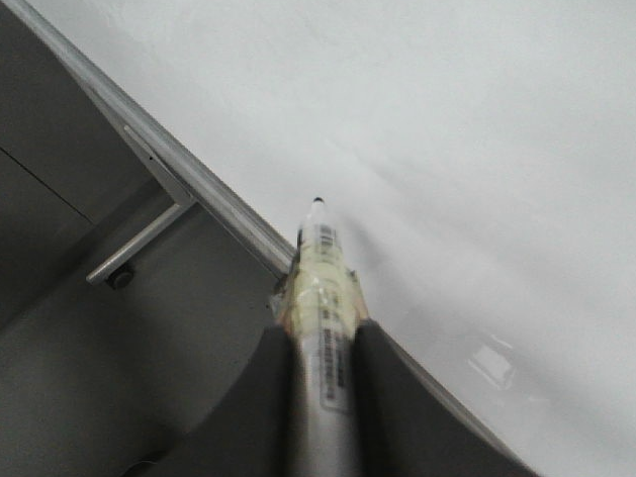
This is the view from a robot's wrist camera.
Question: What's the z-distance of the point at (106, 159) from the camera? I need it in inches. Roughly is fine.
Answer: It's roughly 41 in from the lens.

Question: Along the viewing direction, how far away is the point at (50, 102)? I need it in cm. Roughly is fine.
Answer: Roughly 86 cm from the viewpoint.

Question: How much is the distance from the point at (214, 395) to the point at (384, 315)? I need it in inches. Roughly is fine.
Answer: 36 in or so.

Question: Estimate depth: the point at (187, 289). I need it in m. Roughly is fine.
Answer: Roughly 1.20 m.

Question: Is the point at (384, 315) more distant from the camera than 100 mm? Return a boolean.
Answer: true

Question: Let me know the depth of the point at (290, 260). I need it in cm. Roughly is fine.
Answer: Close to 28 cm.

